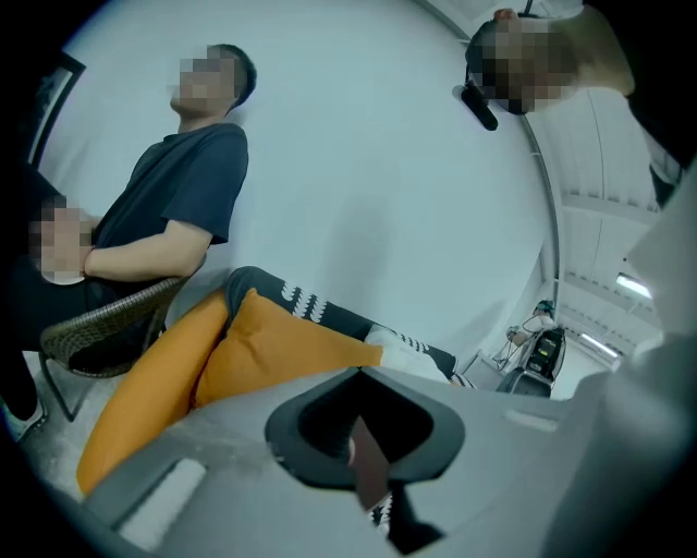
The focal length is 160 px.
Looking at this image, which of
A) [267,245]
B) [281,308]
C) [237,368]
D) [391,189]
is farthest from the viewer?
[391,189]

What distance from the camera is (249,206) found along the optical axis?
462mm

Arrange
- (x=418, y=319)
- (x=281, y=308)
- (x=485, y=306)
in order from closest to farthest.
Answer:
(x=281, y=308) → (x=418, y=319) → (x=485, y=306)

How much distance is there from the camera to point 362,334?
673 millimetres

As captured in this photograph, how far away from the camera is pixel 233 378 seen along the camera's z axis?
0.900ft

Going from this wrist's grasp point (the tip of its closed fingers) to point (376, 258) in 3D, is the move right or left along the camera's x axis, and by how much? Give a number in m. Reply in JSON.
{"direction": "right", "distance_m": 0.086}

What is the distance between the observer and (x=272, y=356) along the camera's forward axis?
33.9 centimetres

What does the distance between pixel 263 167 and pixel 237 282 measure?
1.267 ft

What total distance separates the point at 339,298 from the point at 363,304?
114 mm

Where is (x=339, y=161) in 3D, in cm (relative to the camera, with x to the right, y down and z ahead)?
(-4.9, -43.0, 50.2)

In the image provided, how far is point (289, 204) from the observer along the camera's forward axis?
0.501 metres

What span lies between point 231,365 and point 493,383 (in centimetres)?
174.4

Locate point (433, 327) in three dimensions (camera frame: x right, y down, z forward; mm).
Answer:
(483, 262, 910)

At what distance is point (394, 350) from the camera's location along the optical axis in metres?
0.641

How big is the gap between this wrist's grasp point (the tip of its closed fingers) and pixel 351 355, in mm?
377

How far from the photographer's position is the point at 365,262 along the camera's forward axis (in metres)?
0.648

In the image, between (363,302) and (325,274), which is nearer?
(325,274)

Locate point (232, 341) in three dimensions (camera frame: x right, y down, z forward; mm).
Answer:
(-283, 136, 325)

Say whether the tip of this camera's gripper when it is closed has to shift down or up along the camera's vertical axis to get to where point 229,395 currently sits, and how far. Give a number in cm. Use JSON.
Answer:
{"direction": "down", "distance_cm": 17.6}

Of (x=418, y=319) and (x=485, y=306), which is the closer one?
(x=418, y=319)

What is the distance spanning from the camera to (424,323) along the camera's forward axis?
0.869m

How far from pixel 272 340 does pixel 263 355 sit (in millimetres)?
43

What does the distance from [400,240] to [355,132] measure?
0.460m

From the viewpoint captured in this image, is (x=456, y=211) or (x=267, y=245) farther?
(x=456, y=211)

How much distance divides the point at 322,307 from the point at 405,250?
0.424 metres

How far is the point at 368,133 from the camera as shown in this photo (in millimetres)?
493

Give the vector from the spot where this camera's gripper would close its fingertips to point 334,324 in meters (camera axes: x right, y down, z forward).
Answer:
(-0.077, 0.102, 0.505)
